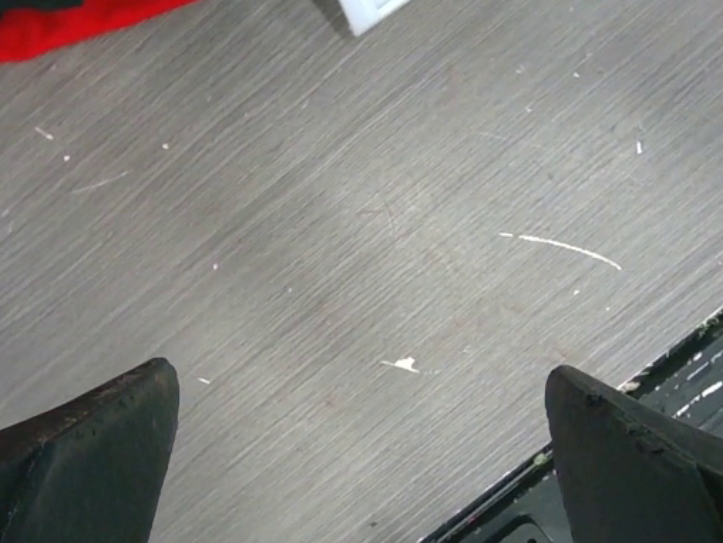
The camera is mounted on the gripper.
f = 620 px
Input: Is distance camera to point (61, 347) smaller than 0.8 m? Answer yes or no.
Output: Yes
Input: What's the range from the camera to point (252, 104)? Round it.
Output: 0.35 m
Input: how far away is point (682, 27) from the camera in this shot
Round it.
Output: 0.36 m
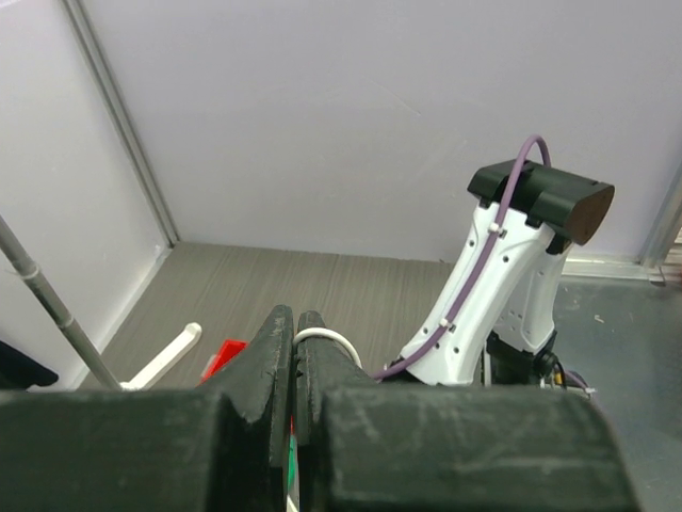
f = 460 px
Input: Is distance camera to point (388, 289) smaller than 2 m? Answer yes or no.
Output: Yes
Input: What's the range from the camera to point (653, 477)? Round it.
Output: 0.64 m
Input: how far away is point (65, 112) from the camera in this shot
Round it.
Output: 0.78 m
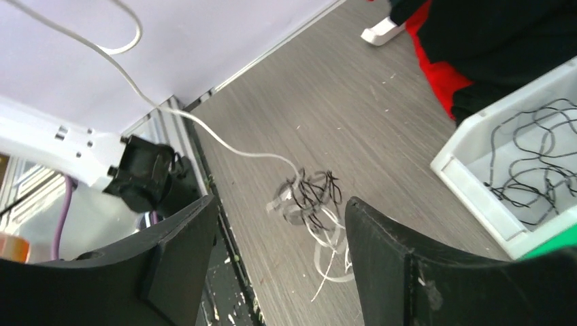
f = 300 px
Input: Is distance camera to point (171, 43) smaller than 1.4 m? Answer yes or no.
Output: Yes
Input: What's the range from the camera to point (322, 22)? Round it.
Output: 0.59 m
Input: how far away is point (308, 285) from the camera in this shot
Round it.
Output: 0.35 m
